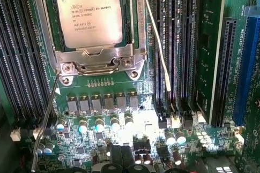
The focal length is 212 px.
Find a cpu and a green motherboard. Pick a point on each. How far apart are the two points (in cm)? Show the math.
Cpu: pixel (89, 15), depth ≈ 14.7 cm
Green motherboard: pixel (110, 116), depth ≈ 19.0 cm
Offset across the image ≈ 7.8 cm
Depth offset = 19.0 − 14.7 = 4.3 cm
Total distance = √(offset across the image² + depth offset²) = √(7.8² + 4.3²) = 8.9 cm
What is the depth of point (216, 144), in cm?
20.1
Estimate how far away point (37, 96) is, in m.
0.182
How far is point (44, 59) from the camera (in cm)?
17.0
